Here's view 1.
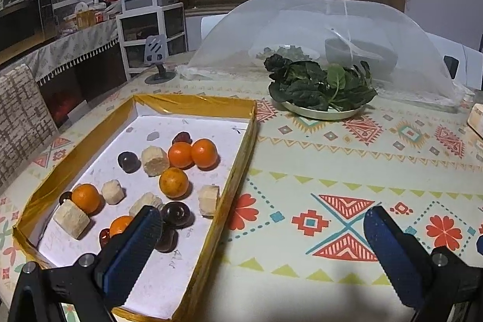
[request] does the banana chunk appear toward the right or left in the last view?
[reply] left
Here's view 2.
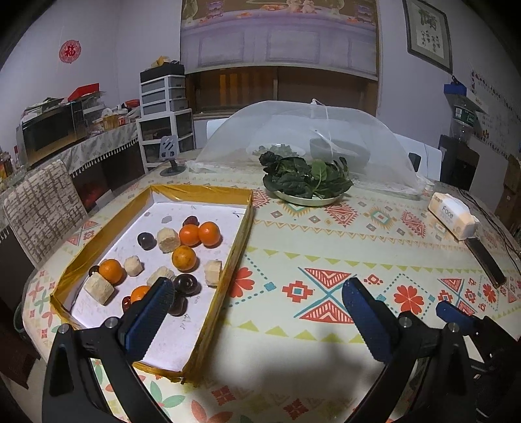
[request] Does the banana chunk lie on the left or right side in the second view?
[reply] left
